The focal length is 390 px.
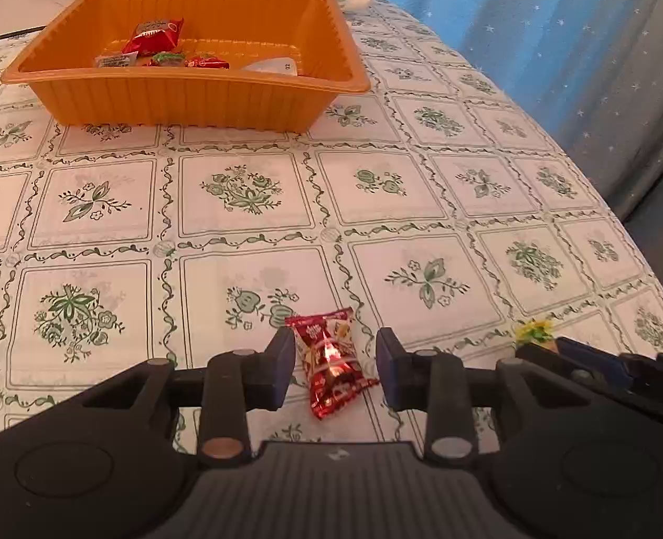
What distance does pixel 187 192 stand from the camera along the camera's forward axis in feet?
0.778

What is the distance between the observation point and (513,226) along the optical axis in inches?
11.32

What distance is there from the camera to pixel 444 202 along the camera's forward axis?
0.935ft

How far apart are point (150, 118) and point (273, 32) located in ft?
0.625

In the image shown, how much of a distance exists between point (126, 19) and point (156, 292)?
0.328 meters

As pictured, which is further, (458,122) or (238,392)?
(458,122)

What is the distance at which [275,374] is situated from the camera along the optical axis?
0.316 feet

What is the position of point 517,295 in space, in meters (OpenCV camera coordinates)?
(0.126, 0.019, 0.245)

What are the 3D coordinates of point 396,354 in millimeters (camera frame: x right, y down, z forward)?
(18, 24, 109)

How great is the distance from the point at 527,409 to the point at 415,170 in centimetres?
25.6

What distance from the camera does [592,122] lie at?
88.9 centimetres

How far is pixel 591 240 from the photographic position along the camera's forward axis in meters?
0.301

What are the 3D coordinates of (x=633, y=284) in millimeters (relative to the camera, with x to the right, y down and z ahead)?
(276, 20, 280)

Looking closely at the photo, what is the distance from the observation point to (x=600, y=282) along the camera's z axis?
0.271m

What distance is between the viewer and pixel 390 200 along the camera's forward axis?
272mm

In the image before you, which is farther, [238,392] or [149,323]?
[149,323]

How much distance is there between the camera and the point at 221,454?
2.37 inches

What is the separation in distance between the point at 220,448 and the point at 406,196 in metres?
0.245

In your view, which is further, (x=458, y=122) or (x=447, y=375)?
(x=458, y=122)

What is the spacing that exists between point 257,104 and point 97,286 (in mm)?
164

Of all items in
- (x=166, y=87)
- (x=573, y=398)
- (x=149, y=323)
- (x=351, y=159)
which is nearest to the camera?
(x=573, y=398)

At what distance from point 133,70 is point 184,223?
10.7 centimetres

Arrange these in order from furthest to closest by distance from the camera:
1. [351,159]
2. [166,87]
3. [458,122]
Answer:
[458,122] > [351,159] > [166,87]
